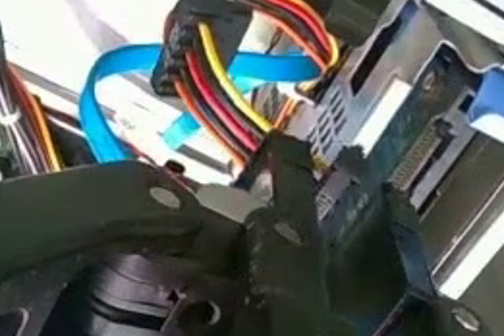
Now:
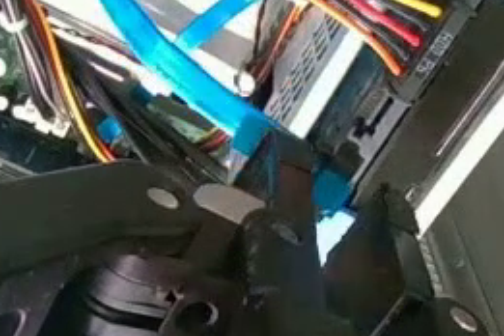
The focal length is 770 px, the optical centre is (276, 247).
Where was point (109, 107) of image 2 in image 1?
hidden
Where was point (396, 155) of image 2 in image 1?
hidden
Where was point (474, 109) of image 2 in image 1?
[466, 233]
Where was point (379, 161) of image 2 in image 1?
hidden
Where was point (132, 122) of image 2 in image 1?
hidden
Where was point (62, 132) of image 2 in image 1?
hidden
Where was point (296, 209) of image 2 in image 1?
on the gripper
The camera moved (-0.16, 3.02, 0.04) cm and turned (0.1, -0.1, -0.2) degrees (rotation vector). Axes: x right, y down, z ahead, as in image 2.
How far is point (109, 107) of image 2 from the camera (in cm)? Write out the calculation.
In image 1: hidden, so can't triangulate
Depth: about 27.1 cm
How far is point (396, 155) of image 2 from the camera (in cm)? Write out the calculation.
In image 1: hidden, so can't triangulate
Depth: about 19.0 cm
